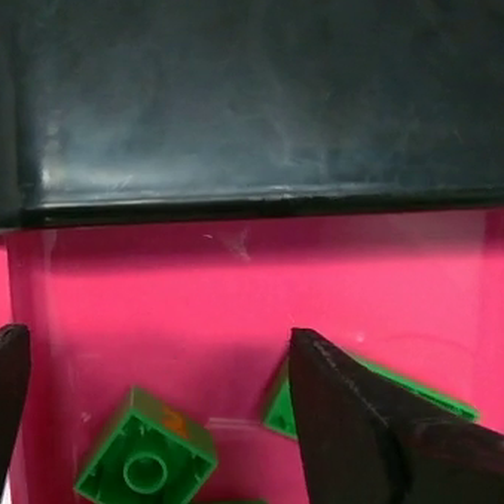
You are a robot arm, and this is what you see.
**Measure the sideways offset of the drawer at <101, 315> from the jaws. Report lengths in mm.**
left by 19

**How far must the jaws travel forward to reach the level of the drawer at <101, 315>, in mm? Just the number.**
26

